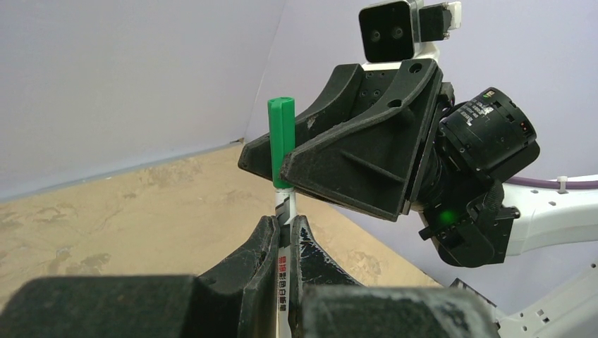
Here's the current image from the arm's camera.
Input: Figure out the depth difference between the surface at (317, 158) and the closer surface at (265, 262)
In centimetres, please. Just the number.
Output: 5
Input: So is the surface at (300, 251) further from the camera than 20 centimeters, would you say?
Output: no
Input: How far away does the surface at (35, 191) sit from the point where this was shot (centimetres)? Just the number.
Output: 54
